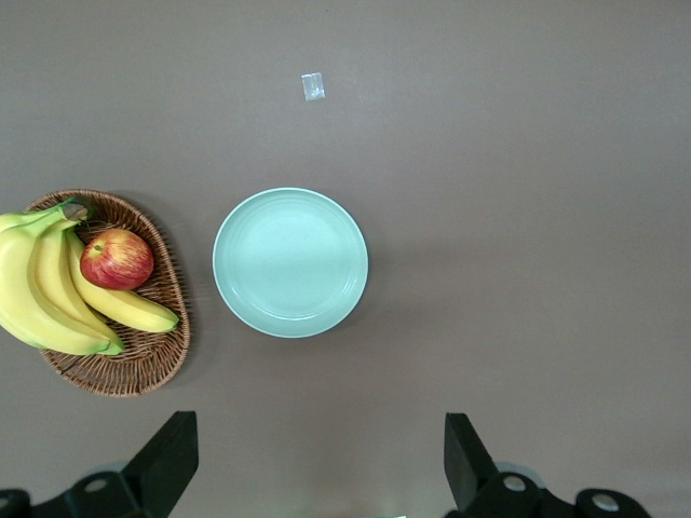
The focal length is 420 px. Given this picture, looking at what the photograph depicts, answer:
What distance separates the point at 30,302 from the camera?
1.458 feet

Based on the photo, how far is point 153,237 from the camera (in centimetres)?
51.8

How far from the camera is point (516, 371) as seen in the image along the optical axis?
59.6 centimetres

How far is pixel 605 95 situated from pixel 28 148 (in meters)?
0.724

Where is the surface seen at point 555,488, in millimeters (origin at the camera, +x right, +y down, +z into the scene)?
(318, 346, 638)

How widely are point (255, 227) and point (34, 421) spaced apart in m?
0.444

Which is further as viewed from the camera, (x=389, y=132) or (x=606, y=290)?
(x=606, y=290)

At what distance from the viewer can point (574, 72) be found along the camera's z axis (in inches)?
20.00

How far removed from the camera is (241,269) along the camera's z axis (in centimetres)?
55.2

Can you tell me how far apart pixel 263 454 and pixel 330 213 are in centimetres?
37.7

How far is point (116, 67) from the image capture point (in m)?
0.503

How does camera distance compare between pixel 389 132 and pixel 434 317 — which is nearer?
pixel 389 132

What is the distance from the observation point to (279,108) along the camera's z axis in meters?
0.515

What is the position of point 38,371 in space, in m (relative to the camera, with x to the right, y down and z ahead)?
(-0.442, 0.154, 0.590)

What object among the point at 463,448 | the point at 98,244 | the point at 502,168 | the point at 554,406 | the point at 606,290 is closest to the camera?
the point at 463,448

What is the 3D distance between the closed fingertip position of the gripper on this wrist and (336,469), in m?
0.529

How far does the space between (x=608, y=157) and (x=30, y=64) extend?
0.724 m

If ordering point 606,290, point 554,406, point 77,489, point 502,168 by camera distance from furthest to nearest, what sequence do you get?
point 554,406 > point 606,290 > point 502,168 > point 77,489

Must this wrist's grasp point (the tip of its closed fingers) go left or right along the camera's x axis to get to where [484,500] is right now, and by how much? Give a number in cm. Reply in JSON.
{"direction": "right", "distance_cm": 4.3}

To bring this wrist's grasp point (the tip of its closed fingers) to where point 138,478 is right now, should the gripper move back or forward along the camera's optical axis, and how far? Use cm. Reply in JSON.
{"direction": "back", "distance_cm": 5.2}

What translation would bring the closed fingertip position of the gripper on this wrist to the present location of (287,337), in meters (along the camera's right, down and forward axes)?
(-0.070, 0.035, 0.389)

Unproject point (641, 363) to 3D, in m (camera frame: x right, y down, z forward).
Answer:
(0.420, 0.143, 0.594)

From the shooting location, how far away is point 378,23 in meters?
0.494

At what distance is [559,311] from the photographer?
57.6cm

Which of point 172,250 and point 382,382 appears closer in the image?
point 172,250

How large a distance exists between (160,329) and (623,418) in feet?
2.184

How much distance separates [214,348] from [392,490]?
1.141 feet
